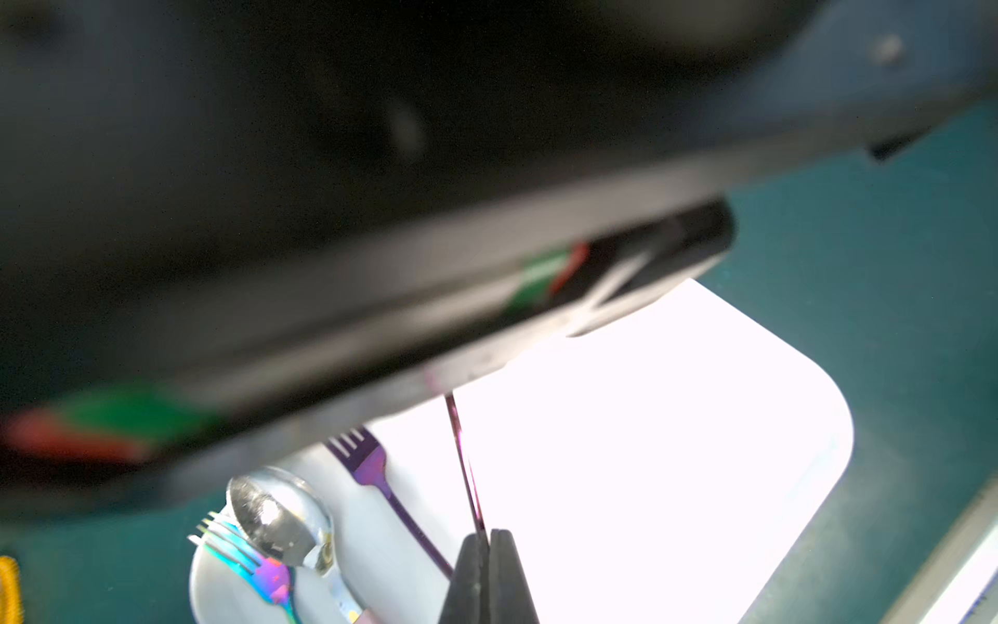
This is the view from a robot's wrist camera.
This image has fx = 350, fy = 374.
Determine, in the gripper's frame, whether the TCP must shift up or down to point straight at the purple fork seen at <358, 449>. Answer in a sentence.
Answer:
In the gripper's own frame, pointing straight at the purple fork seen at <358, 449> requires the gripper to move down.
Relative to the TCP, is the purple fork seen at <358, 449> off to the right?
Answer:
No
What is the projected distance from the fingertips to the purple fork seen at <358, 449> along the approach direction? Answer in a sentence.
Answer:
In the gripper's forward direction, the gap from the tips to the purple fork seen at <358, 449> measures 3.5 in.
